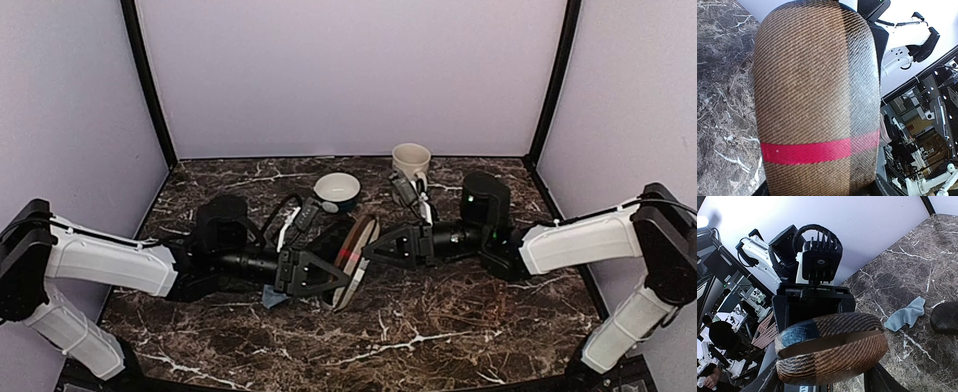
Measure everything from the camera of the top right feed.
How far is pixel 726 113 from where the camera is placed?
0.824ft

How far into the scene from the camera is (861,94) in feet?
0.218

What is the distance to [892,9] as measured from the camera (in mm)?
542

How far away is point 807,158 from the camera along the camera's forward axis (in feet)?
0.201

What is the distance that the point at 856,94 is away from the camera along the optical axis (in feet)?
0.213

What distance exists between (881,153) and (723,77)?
79.6 cm

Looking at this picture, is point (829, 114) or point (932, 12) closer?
point (829, 114)

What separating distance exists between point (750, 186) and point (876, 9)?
1.097ft

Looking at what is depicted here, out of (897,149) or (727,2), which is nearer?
(727,2)

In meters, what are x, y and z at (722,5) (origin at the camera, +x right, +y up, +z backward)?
(-0.356, 0.323, -0.397)

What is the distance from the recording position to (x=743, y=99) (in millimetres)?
302

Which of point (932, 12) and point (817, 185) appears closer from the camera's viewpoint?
point (817, 185)

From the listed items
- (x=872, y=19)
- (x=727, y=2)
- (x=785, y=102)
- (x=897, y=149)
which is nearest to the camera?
(x=785, y=102)

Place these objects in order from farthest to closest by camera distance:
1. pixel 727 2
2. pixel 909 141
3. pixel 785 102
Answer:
pixel 909 141, pixel 727 2, pixel 785 102

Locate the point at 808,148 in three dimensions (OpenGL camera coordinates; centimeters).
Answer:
(-0.7, -2.0, -6.1)

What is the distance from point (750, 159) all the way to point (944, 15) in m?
0.857

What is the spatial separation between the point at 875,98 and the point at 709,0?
0.582 meters

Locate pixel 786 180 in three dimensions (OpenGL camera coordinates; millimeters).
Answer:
(-17, -36, -61)

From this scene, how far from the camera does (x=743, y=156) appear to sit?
0.771 feet

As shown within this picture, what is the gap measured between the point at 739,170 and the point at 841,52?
25.3cm

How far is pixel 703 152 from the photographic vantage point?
0.179m

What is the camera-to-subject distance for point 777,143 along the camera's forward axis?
6.0 cm

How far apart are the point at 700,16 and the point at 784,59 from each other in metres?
0.453
